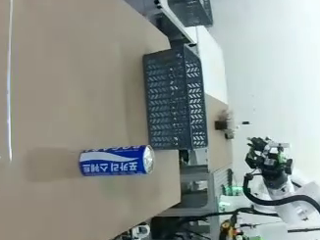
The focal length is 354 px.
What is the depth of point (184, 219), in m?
3.03
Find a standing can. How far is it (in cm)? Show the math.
Pixel: (116, 162)
Edge pixels: (116, 147), (117, 175)
Size in pixels = sqrt((117 - 116)^2 + (175 - 147)^2) = 28 px
Physical size: about 5.1 cm
Distance = focal length * physical size / size in pixels = 354 * 5.1 / 28 = 64.5 cm
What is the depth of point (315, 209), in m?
1.02
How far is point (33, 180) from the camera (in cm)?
53.3
